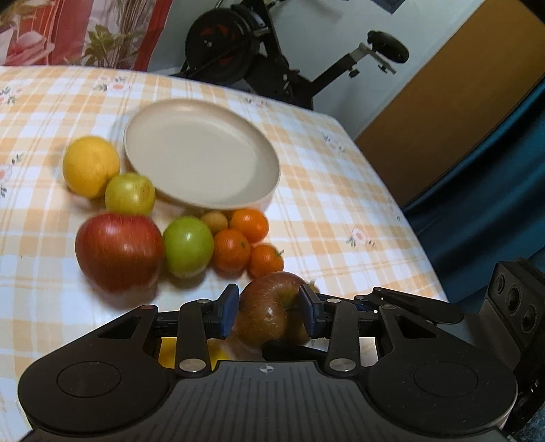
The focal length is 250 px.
**Question:** Depth check: which is nearer the camera, the green fruit located at (188, 246) or the red apple located at (119, 251)?
**Answer:** The red apple

**Question:** At what distance from the camera does the yellow-green fruit located at (129, 193) appear? Roughly is fine.
**Answer:** 18 centimeters

**Question:** Of the two, the brownish-red apple located at (268, 312) and the spot at (344, 328), which one is farther back?
**Answer:** The brownish-red apple located at (268, 312)

**Question:** How far away from the viewer does the spot at (295, 96) sit? Roughly is fine.
**Answer:** 111 centimeters

**Question:** Which lies at a shorter distance from the camera: the exercise bike located at (255, 51) or the checked tablecloth located at (340, 210)?
**Answer:** The checked tablecloth

**Question:** So how far away from us is the empty beige plate located at (201, 153) in this picture? Roughly is fine.
**Answer:** 30 centimeters

**Question:** Tell me the distance from the viewpoint to the yellow citrus located at (90, 166). Roughly is fine.
**Answer:** 17 centimeters

**Question:** How much distance separates the camera from the spot at (475, 256)? Roughly is fine.
**Answer:** 51 centimeters

